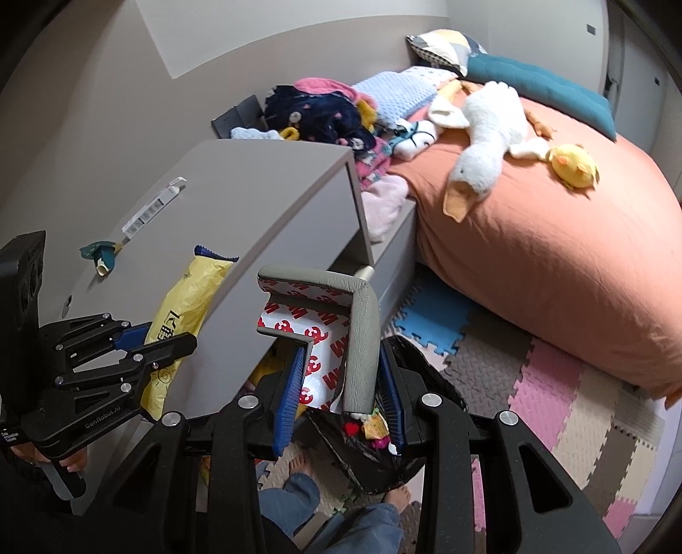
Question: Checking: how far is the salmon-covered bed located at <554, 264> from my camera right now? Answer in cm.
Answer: Around 54.5 centimeters.

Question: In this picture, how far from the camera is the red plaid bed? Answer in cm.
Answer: No red plaid bed in this image.

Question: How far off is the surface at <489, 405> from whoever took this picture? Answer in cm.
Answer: Around 73.8 centimeters.

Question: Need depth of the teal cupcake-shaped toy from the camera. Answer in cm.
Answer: No teal cupcake-shaped toy in this image.

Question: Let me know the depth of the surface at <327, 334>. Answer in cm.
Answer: Around 12.0 centimeters.

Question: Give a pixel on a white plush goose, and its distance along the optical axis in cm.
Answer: <482, 137>, 63.8 centimeters

